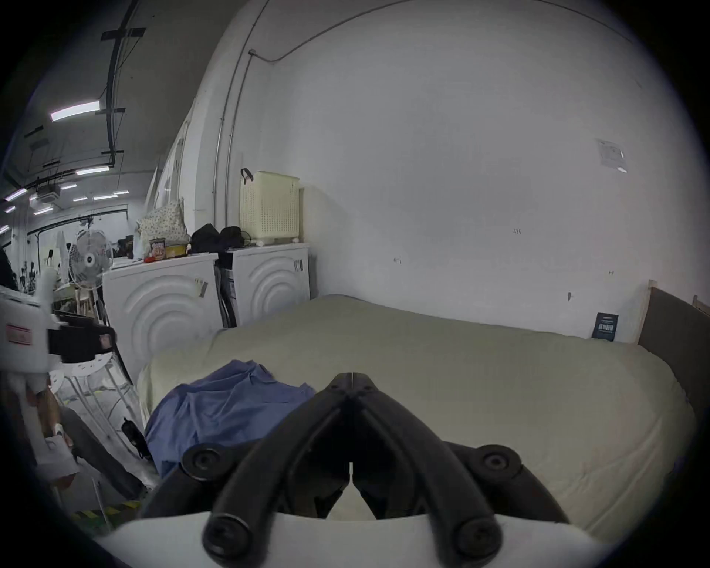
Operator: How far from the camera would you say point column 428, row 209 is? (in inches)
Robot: 40.3
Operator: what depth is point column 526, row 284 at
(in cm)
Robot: 80.1
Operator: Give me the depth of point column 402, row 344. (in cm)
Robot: 73.7
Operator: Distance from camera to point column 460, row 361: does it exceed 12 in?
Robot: Yes
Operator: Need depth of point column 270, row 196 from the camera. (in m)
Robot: 1.210
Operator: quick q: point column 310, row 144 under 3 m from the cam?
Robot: Yes
